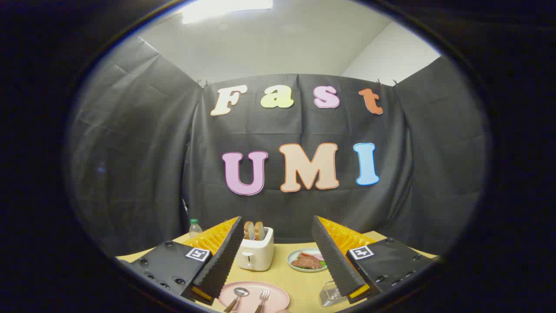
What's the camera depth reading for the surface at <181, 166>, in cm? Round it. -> approximately 86 centimeters
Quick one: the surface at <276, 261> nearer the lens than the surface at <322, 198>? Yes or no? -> yes
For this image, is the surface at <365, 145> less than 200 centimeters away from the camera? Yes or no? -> yes
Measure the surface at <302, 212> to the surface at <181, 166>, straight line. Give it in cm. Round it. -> approximately 92 centimeters
